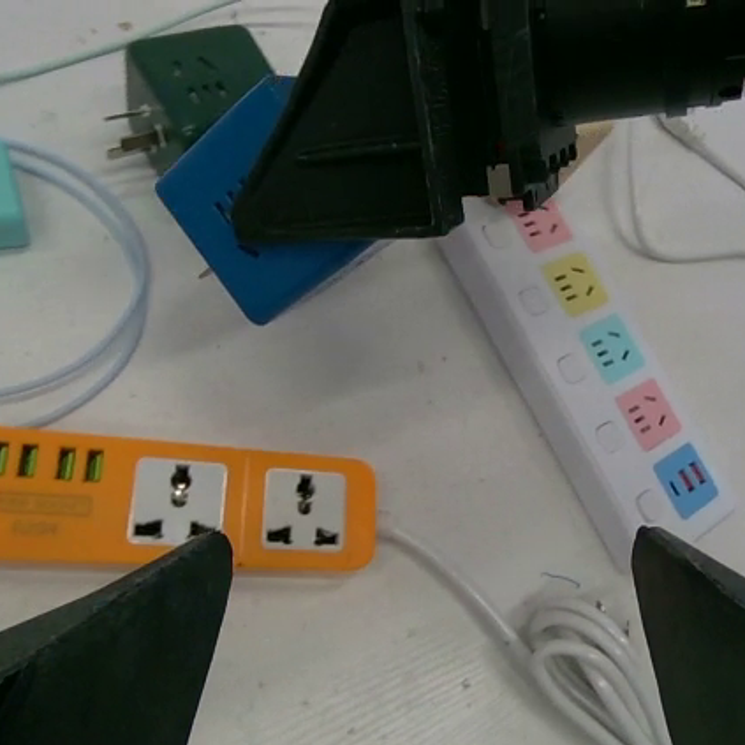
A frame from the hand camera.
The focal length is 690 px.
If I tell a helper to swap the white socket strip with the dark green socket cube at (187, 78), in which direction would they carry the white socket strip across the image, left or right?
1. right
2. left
2
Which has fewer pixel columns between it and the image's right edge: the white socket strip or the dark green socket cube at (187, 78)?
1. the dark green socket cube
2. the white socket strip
2
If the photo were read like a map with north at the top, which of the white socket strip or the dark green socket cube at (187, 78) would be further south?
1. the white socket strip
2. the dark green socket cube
1
